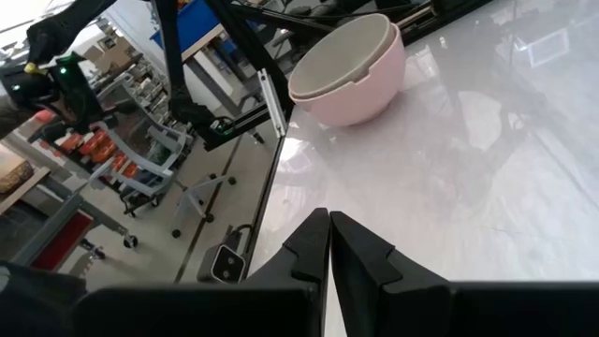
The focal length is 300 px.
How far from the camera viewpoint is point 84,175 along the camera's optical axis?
3.402 meters

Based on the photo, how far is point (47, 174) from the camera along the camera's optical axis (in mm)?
2842

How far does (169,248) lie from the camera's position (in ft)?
9.598

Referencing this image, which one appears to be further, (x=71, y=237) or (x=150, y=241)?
(x=150, y=241)

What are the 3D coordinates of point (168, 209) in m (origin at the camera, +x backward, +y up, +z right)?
(-3.647, -0.488, -1.582)

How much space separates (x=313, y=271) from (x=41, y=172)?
11.741ft

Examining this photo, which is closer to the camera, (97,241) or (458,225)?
(458,225)

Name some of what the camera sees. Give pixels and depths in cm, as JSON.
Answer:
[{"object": "salmon-pink bowl", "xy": [360, 89], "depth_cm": 41.0}]

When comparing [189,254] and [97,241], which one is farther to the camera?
[97,241]

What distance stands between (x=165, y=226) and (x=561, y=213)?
359.4 centimetres

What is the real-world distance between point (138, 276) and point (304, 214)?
3.084 metres

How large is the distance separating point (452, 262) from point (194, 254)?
2.642 meters

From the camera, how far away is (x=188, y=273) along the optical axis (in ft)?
7.998

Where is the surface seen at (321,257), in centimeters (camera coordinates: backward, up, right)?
(-6.7, -2.0, 0.5)

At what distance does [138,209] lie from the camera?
397.9 centimetres

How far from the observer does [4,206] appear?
7.921 feet

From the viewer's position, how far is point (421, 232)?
295mm

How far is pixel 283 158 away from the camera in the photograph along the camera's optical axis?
1.881ft
